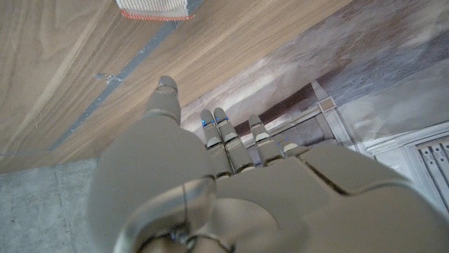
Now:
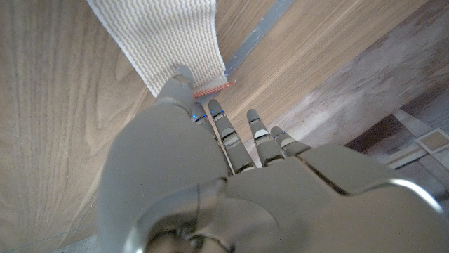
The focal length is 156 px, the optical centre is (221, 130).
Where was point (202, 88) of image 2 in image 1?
[164, 14]
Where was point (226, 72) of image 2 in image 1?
[188, 7]
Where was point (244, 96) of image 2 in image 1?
[205, 40]
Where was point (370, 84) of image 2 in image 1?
[304, 58]
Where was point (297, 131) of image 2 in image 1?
[248, 88]
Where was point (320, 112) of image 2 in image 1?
[267, 75]
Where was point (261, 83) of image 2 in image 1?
[220, 32]
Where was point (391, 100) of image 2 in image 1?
[313, 72]
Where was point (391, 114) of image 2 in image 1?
[310, 83]
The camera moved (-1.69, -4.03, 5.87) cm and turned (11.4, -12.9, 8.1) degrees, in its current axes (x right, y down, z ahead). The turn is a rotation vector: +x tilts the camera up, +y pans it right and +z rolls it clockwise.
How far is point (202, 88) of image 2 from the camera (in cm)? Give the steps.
In image 1: (164, 14)
Lens distortion: small, but non-square pixels can throw off triangulation
Depth by eye ≈ 16.5 cm
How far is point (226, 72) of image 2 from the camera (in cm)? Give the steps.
In image 1: (188, 7)
Lens distortion: small, but non-square pixels can throw off triangulation
Depth by eye ≈ 19.2 cm
